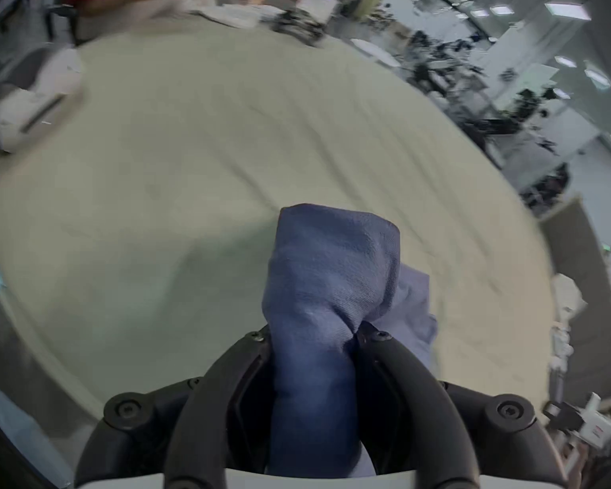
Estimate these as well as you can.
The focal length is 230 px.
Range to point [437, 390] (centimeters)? 5.5 cm or so.
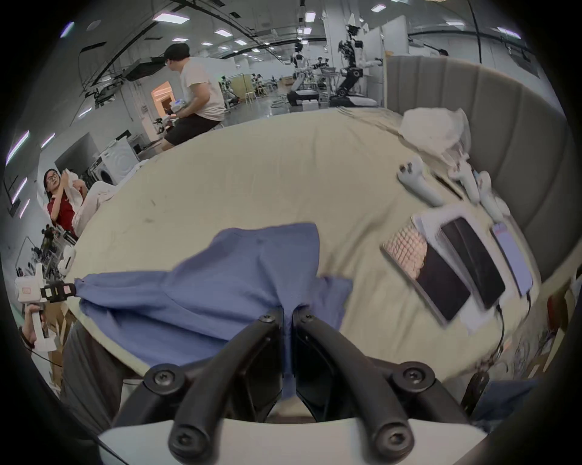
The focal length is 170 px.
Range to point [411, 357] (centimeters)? 12.5 cm or so.
